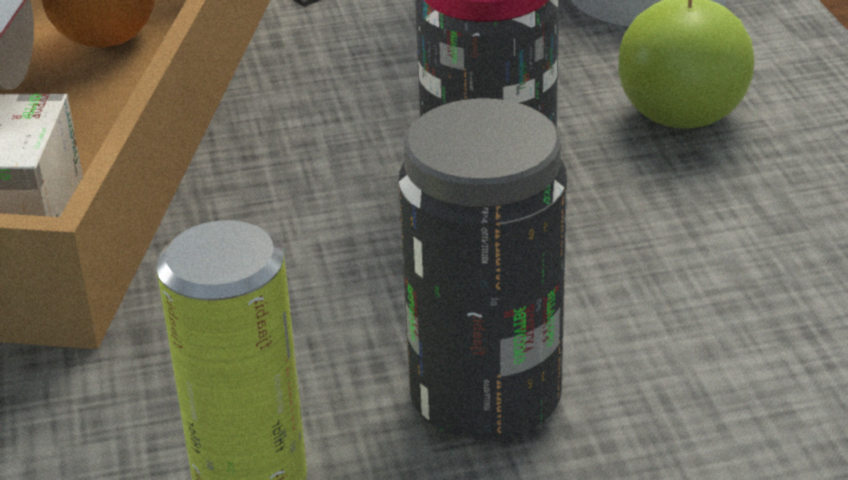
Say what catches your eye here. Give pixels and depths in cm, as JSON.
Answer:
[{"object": "can", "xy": [233, 352], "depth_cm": 65.4}]

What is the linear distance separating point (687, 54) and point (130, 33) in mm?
375

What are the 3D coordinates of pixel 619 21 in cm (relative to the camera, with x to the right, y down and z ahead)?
(13.4, -15.0, 107.8)

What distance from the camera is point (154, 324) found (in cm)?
83.2

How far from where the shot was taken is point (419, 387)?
0.748 meters

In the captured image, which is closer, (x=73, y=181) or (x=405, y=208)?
(x=405, y=208)

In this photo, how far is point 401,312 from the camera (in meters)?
0.833

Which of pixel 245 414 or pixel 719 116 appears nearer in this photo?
pixel 245 414

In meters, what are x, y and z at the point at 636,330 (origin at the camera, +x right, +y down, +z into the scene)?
(0.110, 0.047, 0.814)

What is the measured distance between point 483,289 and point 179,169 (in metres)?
0.307

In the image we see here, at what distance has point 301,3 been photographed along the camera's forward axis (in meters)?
1.117

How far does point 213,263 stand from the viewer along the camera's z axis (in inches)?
25.55

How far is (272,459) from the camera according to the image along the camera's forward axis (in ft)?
2.282

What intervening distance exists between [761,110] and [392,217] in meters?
0.252

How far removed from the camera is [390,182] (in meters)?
0.933

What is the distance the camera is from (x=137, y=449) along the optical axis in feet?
2.477

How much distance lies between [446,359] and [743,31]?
0.335 m

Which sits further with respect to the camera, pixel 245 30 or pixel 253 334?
pixel 245 30
